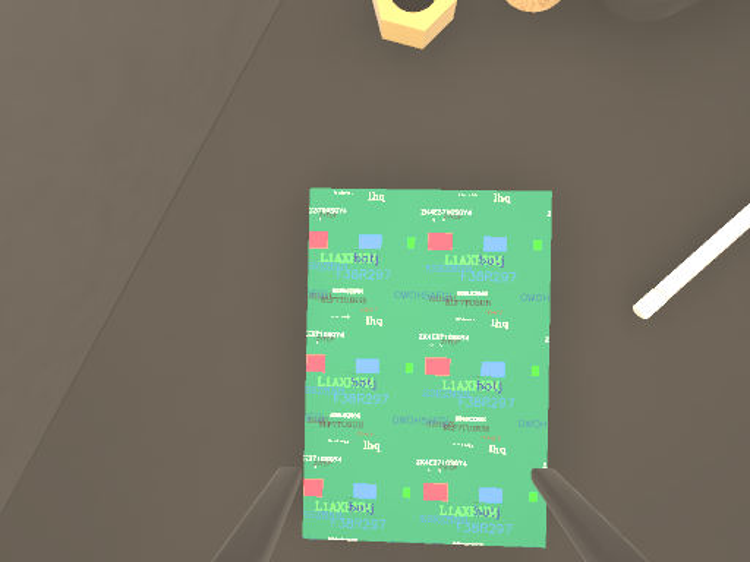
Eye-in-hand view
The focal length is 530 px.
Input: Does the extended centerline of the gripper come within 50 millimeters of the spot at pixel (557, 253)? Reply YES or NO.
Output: NO
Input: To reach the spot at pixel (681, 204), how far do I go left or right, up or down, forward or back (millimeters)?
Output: right by 144 millimeters; up by 92 millimeters; forward by 130 millimeters
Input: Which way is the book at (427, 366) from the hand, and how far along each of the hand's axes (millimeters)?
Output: right by 11 millimeters; up by 11 millimeters; forward by 109 millimeters
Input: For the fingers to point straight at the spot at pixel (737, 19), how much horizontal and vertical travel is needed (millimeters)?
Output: right by 173 millimeters; up by 187 millimeters
